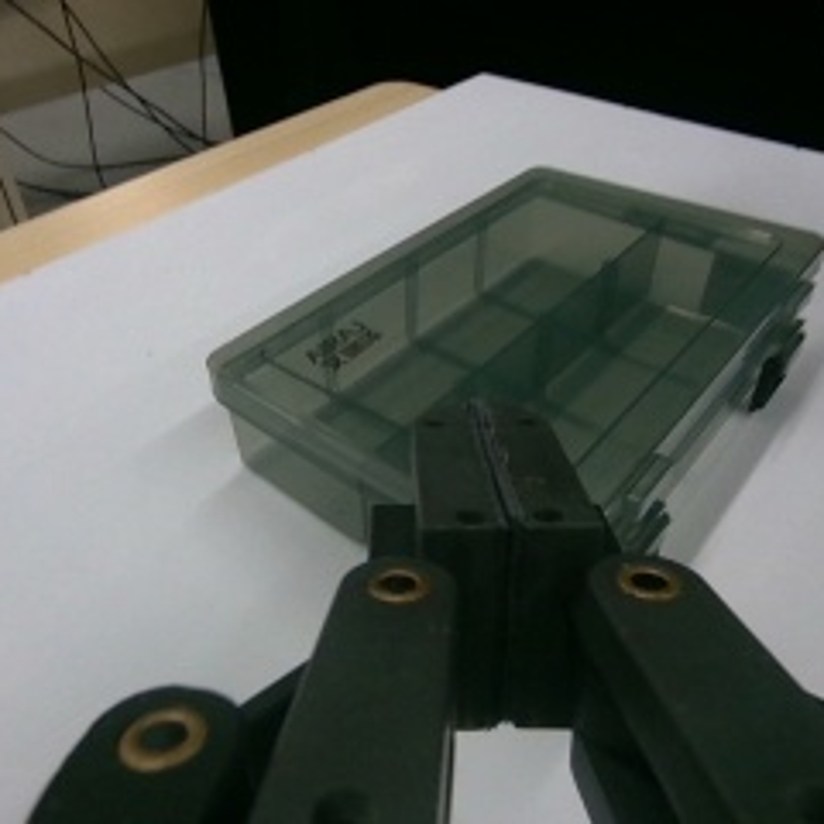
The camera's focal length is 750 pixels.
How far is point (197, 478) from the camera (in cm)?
26.1
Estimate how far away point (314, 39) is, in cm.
118.5
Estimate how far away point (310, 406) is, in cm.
28.2
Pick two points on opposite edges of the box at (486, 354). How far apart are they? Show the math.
Physical size ≈ 19.5 cm
Opposite edges: (232, 342), (784, 370)
Size in the image = √((784 − 232)² + (370 − 342)²) = 553 px
